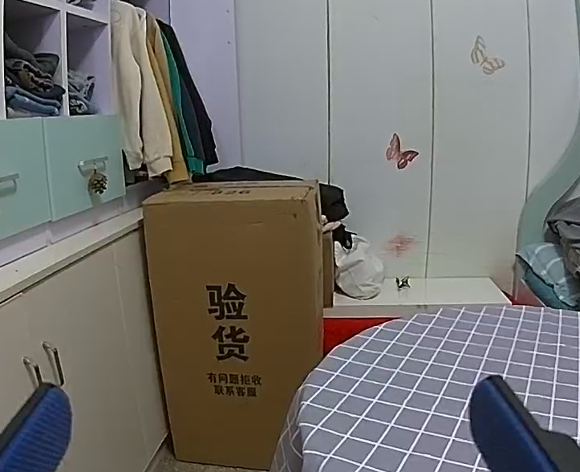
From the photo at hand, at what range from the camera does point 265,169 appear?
1.911 m

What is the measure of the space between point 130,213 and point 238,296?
1.303 ft

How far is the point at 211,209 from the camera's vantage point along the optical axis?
48.17 inches

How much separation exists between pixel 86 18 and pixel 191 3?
63.6cm

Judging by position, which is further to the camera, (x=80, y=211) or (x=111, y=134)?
(x=111, y=134)

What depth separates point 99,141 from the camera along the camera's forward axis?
1.220 metres

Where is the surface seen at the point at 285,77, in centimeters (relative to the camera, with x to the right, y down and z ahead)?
(-1.2, -60.5, 182.2)

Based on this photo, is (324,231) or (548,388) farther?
(324,231)

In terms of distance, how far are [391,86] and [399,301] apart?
799 millimetres

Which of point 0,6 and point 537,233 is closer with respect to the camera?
point 0,6

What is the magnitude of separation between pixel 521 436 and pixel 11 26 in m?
1.320

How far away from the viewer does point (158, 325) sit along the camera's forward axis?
4.349 ft

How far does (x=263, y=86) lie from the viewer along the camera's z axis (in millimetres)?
1839

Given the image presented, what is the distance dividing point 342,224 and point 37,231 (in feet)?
3.632

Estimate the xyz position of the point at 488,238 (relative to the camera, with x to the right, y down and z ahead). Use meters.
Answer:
(0.794, 0.005, 1.867)

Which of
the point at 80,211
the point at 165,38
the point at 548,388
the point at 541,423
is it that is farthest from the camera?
the point at 165,38

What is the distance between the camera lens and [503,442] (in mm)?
94

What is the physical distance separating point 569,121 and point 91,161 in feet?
5.691

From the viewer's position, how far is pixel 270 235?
122.4 centimetres

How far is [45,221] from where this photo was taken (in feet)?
3.312

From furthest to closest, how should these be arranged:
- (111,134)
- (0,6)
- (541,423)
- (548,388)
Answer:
(111,134), (0,6), (548,388), (541,423)

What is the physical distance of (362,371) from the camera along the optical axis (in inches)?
23.73

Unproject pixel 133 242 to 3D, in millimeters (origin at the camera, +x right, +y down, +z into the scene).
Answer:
(-411, 17, 1257)
